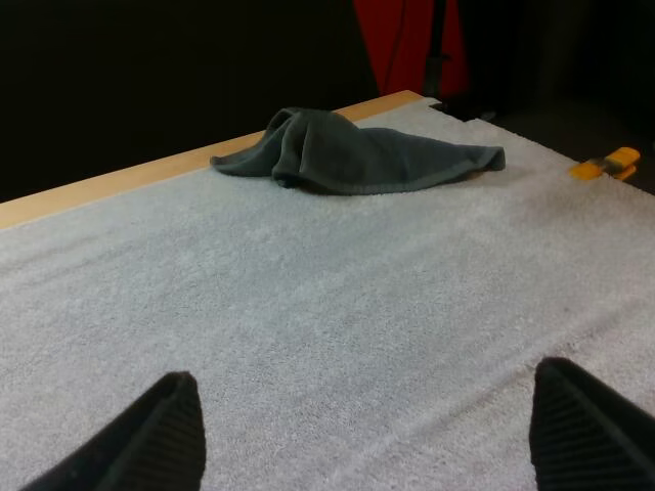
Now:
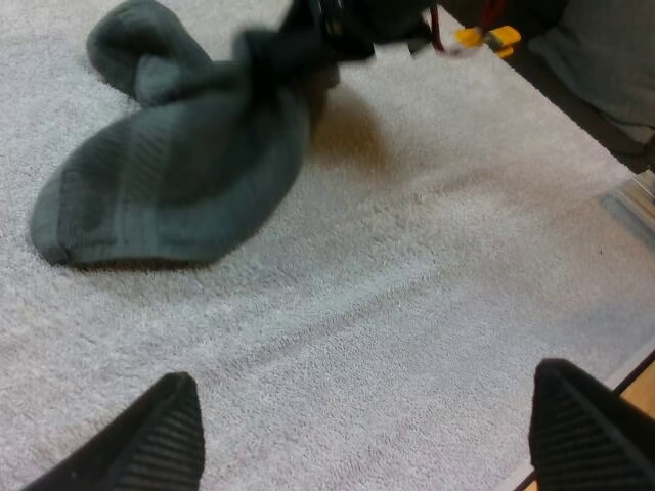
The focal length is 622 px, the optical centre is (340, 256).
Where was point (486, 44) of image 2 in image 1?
[605, 172]
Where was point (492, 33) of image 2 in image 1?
[608, 159]
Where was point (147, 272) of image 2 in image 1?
[327, 474]
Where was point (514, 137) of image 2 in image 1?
out of view
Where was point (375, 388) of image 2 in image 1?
out of view
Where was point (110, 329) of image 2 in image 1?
out of view
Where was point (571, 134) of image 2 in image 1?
out of view
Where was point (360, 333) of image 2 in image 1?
out of view
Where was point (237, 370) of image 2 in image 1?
out of view
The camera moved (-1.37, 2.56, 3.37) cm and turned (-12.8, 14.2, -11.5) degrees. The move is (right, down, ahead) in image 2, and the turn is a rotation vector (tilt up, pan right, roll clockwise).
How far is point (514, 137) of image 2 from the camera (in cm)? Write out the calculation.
In image 1: out of view, so can't triangulate
Estimated depth ≈ 61.5 cm
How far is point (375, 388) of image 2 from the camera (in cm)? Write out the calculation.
In image 1: out of view, so can't triangulate
Estimated depth ≈ 37.2 cm
